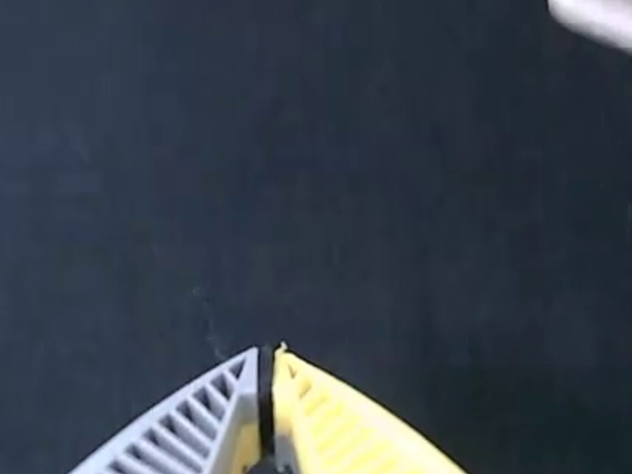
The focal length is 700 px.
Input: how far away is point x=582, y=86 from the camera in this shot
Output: 211 millimeters or so.
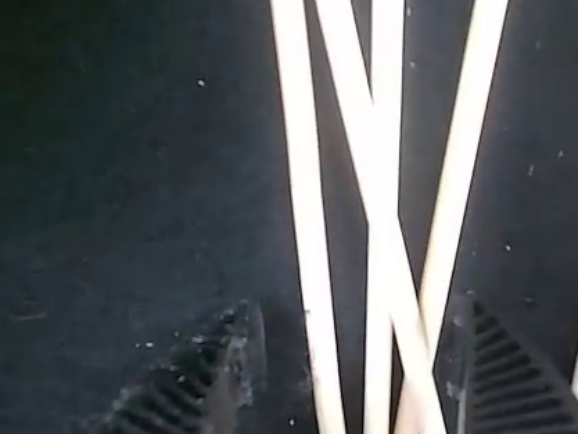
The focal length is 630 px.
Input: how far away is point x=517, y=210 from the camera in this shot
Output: 130 millimeters or so.
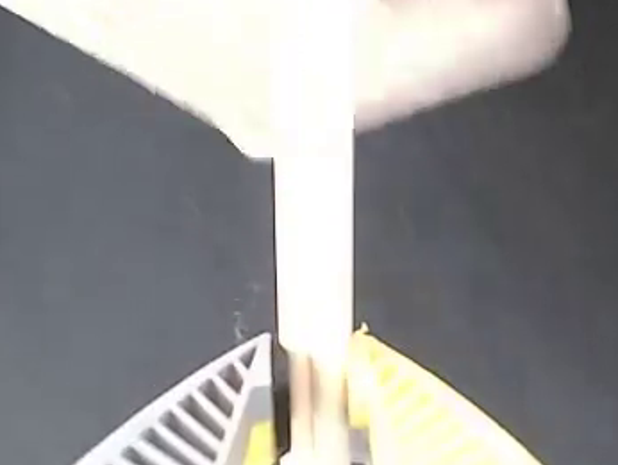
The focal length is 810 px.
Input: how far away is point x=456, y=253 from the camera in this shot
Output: 295 millimeters or so.
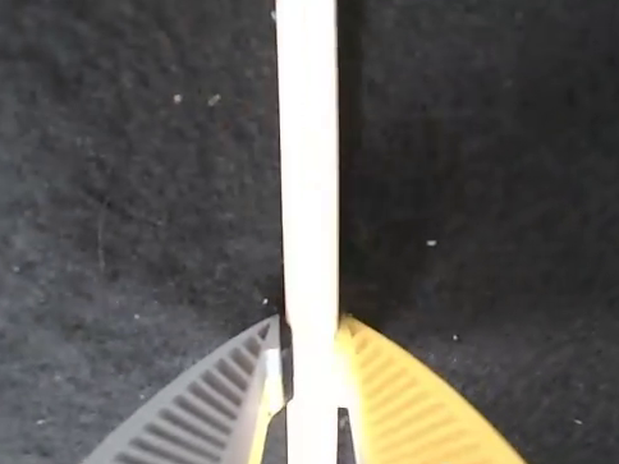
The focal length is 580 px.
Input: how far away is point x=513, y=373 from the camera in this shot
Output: 125 millimeters or so.
